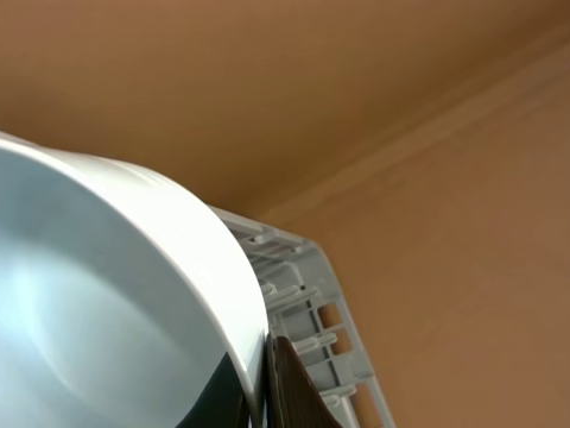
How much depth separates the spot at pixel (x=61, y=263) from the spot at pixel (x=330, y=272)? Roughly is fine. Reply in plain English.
Seen from the camera, the spot at pixel (x=330, y=272) lies further off than the spot at pixel (x=61, y=263) by about 34 centimetres.
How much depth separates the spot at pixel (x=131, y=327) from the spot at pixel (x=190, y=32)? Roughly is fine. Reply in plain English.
Seen from the camera, the spot at pixel (x=190, y=32) lies further off than the spot at pixel (x=131, y=327) by about 9 centimetres.
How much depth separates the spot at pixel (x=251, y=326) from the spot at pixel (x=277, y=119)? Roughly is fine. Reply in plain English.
Seen from the camera, the spot at pixel (x=277, y=119) lies further off than the spot at pixel (x=251, y=326) by about 27 centimetres.
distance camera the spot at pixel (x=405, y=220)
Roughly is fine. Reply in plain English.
By my estimate, the spot at pixel (x=405, y=220) is 50 centimetres from the camera.
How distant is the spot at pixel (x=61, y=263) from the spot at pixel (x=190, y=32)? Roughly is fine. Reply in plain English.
distance from the spot at pixel (x=190, y=32) to the spot at pixel (x=61, y=263) is roughly 16 centimetres
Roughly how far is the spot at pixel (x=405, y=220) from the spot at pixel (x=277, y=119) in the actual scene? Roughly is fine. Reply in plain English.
The Euclidean distance from the spot at pixel (x=405, y=220) to the spot at pixel (x=277, y=119) measures 23 centimetres.
